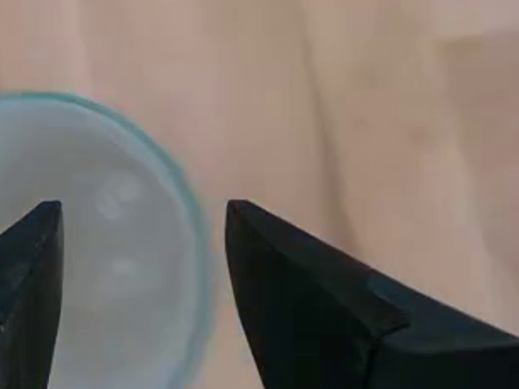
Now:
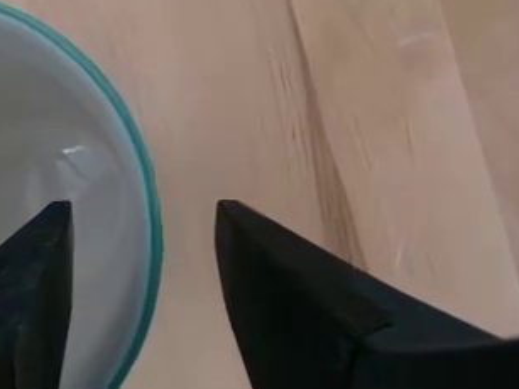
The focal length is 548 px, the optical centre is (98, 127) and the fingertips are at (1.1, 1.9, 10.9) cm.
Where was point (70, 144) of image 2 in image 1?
[124, 195]
